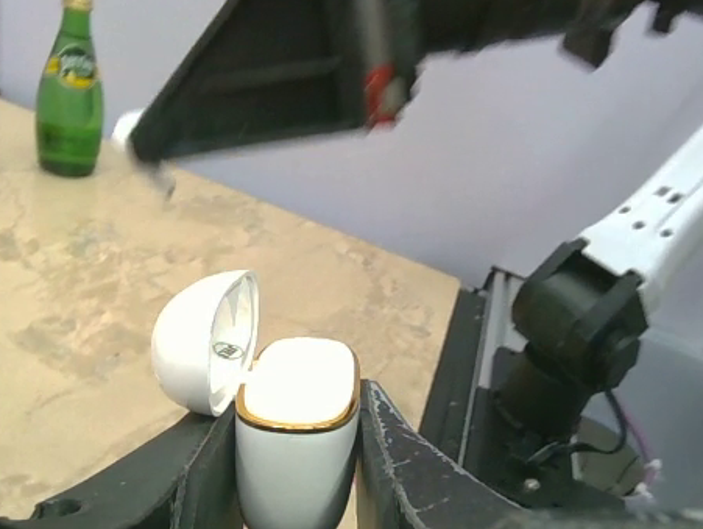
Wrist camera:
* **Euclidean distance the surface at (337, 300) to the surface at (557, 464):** 10 in
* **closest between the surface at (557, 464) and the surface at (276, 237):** the surface at (557, 464)
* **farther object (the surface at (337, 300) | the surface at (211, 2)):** the surface at (211, 2)
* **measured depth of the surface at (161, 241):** 24 in
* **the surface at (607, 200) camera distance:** 27 in
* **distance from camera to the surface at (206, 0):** 29 in
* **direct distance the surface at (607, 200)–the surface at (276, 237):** 15 in
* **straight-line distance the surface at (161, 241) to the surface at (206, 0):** 13 in
